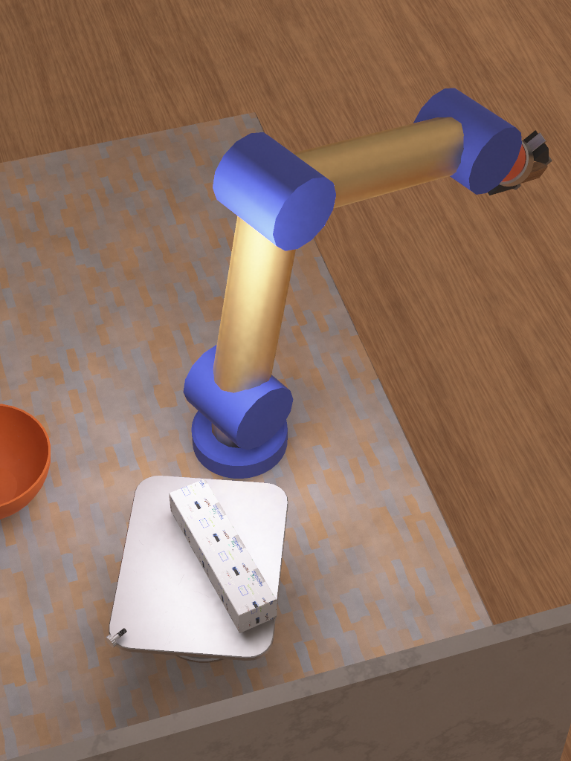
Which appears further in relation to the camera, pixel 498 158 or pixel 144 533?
pixel 498 158

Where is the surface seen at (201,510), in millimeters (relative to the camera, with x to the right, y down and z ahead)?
(-98, 151, 1739)

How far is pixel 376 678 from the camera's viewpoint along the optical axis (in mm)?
1443

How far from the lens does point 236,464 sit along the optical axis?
193.9cm

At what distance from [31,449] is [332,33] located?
7.703ft

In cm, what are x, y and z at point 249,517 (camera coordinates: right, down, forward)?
(-4.3, 16.3, 177.8)

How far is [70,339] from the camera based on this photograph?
83.78 inches

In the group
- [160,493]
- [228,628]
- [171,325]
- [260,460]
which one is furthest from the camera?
[171,325]

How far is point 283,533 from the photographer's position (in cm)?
176.3

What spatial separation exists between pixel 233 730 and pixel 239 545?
0.311 m

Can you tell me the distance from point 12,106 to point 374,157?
7.382ft

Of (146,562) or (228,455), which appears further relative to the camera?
(228,455)

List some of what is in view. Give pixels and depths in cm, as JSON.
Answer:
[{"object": "box", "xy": [223, 556], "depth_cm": 169.7}]

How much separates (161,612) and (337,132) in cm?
225.9

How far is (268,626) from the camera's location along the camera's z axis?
1.679 m

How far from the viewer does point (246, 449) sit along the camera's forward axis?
195.2cm

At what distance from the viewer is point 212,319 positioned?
7.059 feet

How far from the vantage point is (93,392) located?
81.20 inches
